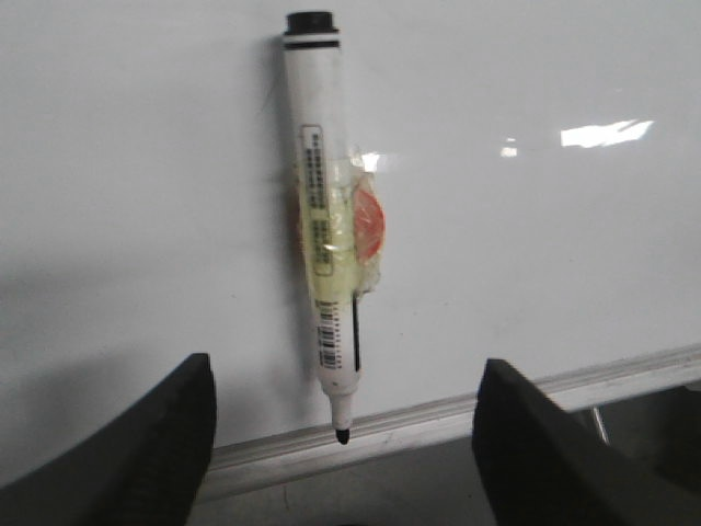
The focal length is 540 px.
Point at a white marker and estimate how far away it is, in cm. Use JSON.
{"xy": [312, 46], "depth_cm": 14.2}
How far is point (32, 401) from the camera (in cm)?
16.9
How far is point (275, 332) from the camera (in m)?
0.19
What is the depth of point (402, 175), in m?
0.19
